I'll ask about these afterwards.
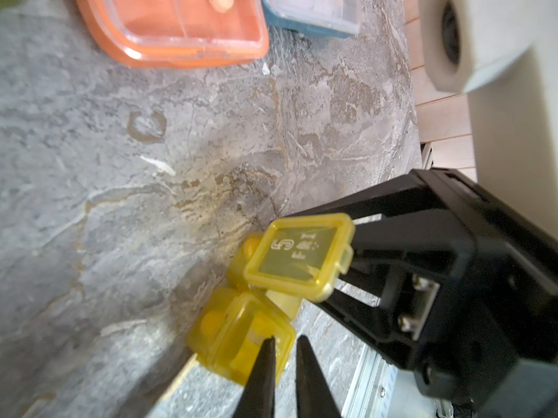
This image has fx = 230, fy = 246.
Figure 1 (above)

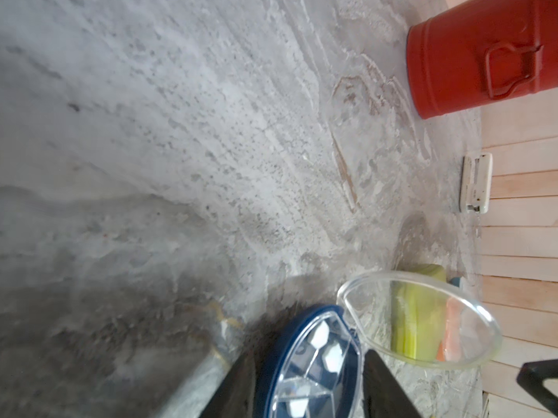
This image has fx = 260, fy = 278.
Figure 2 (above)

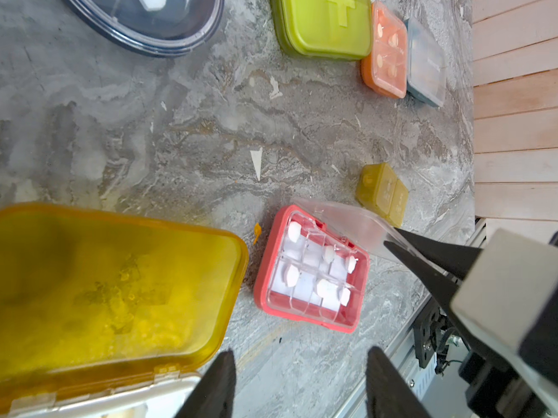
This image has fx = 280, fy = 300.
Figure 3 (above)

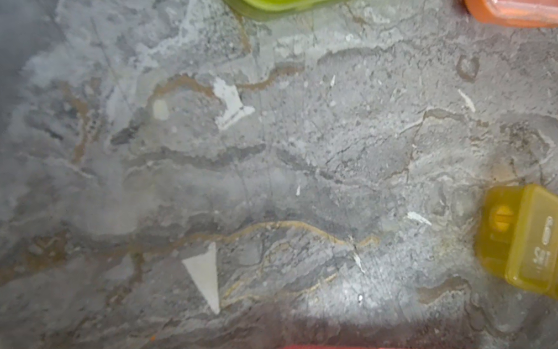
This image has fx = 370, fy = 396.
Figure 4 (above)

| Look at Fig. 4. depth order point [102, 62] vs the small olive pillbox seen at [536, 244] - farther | the small olive pillbox seen at [536, 244] |
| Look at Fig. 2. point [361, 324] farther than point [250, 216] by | 2.4 inches |
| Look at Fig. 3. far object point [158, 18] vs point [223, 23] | point [223, 23] |
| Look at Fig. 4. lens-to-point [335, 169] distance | 5.2 inches |
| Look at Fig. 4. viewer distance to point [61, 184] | 4.2 inches |
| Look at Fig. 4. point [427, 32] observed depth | 5.7 inches |
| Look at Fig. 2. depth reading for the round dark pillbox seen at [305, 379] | 4.8 inches |
